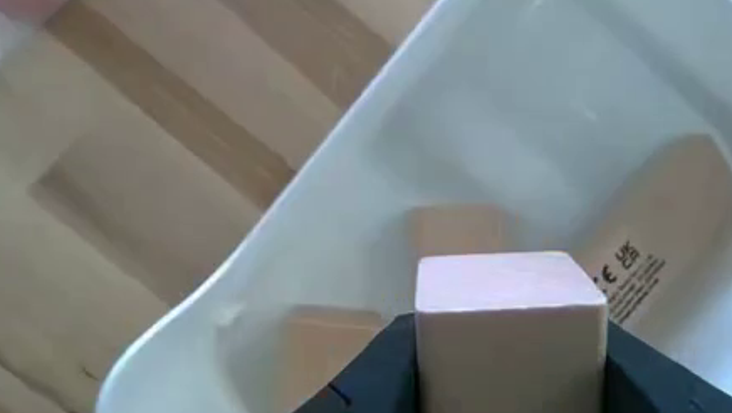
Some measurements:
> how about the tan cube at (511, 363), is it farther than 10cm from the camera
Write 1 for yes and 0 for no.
0
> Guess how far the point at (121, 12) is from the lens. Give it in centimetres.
19.6cm
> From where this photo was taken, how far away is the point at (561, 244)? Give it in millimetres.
194mm
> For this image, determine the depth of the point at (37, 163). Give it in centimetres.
19.4cm
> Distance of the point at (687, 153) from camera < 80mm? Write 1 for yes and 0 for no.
0
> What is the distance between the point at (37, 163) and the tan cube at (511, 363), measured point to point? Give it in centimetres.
17.5cm
